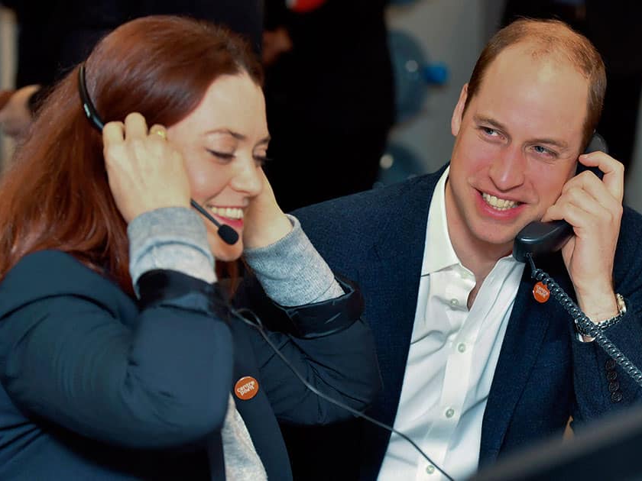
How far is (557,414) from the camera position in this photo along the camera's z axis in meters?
3.32

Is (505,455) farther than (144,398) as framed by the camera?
Yes

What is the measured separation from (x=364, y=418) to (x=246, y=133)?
0.66 meters

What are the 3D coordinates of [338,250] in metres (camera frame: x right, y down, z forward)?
(0.03, 0.02, 3.28)

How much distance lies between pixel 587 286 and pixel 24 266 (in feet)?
3.86

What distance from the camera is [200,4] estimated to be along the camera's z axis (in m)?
3.84

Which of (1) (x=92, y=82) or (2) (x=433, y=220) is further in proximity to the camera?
(2) (x=433, y=220)

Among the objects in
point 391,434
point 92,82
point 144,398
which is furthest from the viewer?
point 391,434

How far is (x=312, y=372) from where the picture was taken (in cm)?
283

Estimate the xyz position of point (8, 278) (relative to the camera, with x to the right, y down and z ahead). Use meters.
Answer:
(-0.33, 0.04, 2.18)

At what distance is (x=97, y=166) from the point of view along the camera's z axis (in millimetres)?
2368

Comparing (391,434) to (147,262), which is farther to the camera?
(391,434)

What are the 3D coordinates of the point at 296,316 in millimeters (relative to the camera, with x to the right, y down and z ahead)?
(-33, 100, 2735)

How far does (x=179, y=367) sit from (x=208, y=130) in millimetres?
416

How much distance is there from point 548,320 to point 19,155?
1112mm

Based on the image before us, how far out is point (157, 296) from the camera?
2.07 m

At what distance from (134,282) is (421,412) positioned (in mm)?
1274

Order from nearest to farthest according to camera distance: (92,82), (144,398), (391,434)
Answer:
(144,398), (92,82), (391,434)

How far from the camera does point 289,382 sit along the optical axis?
2.82 metres

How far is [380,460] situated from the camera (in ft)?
10.6

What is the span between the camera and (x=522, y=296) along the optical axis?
332 cm

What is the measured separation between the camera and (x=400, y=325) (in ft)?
10.7

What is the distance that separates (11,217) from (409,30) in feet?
23.8
